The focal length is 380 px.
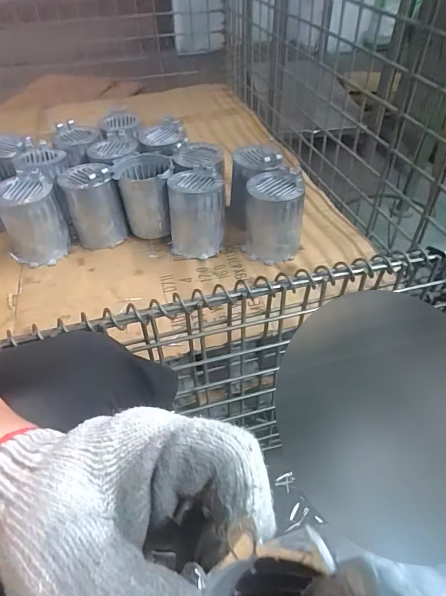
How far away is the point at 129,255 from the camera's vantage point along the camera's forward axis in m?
0.628

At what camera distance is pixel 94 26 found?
1.122m

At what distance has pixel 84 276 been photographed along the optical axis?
0.604m

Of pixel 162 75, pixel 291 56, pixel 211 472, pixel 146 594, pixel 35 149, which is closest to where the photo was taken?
pixel 146 594

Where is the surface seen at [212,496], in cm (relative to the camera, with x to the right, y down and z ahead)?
(-0.4, 7.4, 14.2)

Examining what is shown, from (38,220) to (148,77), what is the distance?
823mm

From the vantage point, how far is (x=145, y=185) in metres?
0.565

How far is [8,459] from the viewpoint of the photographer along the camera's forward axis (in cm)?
18.6

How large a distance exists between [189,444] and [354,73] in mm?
597

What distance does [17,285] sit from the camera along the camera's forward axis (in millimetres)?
590

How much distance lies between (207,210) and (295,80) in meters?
0.407

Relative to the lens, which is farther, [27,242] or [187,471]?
[27,242]

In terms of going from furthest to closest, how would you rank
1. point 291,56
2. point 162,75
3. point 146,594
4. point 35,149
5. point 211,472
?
point 162,75 > point 291,56 > point 35,149 > point 211,472 > point 146,594

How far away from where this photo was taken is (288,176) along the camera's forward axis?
568mm

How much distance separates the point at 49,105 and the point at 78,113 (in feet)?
0.383

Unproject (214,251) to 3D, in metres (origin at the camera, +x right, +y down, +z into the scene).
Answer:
(-0.014, -0.075, 0.620)

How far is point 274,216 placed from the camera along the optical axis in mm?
550

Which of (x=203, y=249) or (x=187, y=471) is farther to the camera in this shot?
(x=203, y=249)

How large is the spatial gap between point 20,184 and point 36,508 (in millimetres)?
548

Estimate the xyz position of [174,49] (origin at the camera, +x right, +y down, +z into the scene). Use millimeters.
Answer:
(-146, -743, 1141)

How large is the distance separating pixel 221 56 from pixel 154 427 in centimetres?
124.6

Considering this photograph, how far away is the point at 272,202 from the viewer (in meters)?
0.530

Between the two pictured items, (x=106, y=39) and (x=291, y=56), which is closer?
(x=291, y=56)
